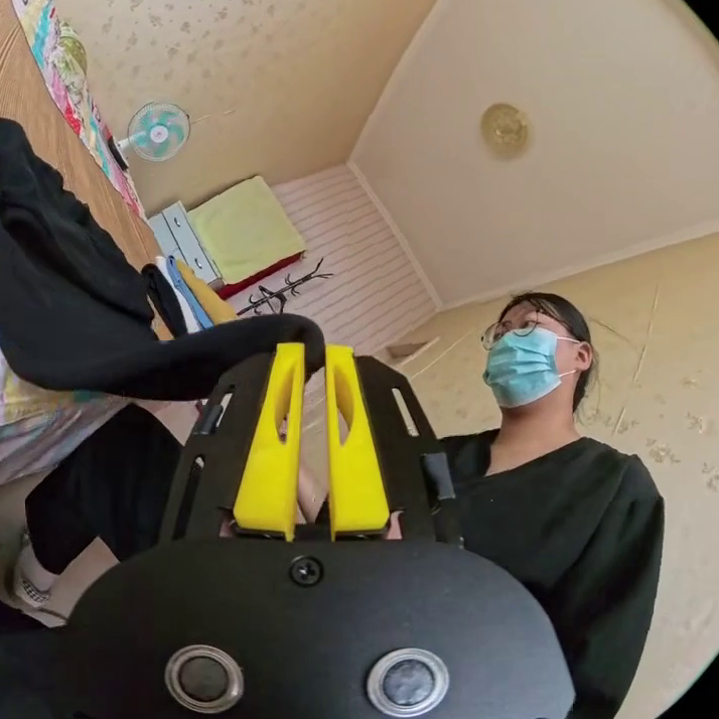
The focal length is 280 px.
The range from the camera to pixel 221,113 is 1.37 m.
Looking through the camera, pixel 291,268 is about 2.74 m away.
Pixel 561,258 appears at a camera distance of 1.82 m.
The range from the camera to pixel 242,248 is 2.32 m.
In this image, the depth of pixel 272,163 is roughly 2.30 m.
